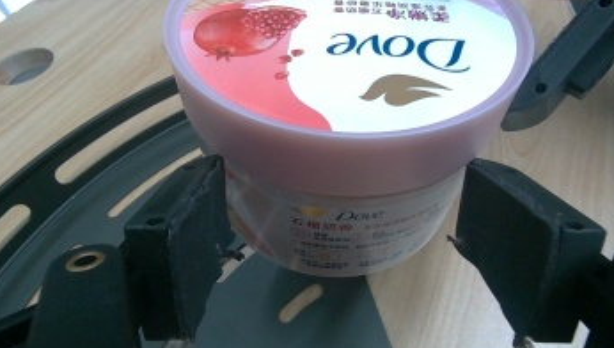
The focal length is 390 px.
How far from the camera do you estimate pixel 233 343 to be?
18.1cm

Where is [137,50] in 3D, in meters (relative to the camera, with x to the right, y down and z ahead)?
(-0.144, -0.105, 0.327)

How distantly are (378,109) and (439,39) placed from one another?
2.5 centimetres

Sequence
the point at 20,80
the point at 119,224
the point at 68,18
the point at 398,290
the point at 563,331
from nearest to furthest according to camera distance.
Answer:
the point at 563,331 < the point at 398,290 < the point at 119,224 < the point at 20,80 < the point at 68,18

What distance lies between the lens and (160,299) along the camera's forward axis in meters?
0.070

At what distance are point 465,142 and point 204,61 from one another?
57mm

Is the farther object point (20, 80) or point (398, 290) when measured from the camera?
point (20, 80)

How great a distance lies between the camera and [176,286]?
69mm

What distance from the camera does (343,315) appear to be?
0.607 ft

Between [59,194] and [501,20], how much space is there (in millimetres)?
239

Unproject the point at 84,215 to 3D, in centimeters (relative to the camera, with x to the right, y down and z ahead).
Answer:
(-13.2, 2.5, 22.8)

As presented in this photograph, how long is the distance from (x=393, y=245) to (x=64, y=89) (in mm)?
303

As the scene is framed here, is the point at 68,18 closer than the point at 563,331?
No

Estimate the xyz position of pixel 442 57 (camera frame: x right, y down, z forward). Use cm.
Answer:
(2.9, -2.5, 8.2)

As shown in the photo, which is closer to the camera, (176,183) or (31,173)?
(176,183)

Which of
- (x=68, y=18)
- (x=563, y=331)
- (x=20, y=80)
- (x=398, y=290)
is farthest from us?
(x=68, y=18)

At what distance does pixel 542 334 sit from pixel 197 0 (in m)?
0.103

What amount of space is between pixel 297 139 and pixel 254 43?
27 millimetres

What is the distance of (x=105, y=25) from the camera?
35.4 centimetres

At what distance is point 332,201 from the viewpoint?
8.6 centimetres

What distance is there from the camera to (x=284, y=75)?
79 mm

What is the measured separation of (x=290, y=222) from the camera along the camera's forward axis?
0.097 m

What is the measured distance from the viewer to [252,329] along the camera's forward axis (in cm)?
18.4
